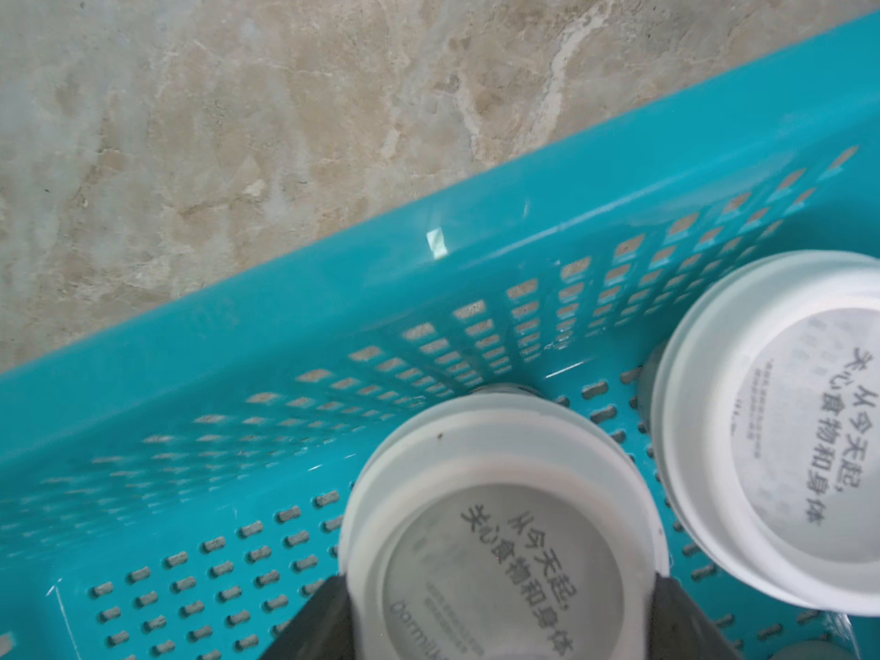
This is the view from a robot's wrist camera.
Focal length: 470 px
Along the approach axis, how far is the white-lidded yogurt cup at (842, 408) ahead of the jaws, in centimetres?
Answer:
Moving straight along its axis, the tool tip reaches the level of the white-lidded yogurt cup at (842, 408) after 1.2cm.
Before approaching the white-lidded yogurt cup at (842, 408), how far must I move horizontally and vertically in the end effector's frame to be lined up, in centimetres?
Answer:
The alignment correction needed for the white-lidded yogurt cup at (842, 408) in the gripper's own frame is 6.5cm to the right and 3.4cm up.
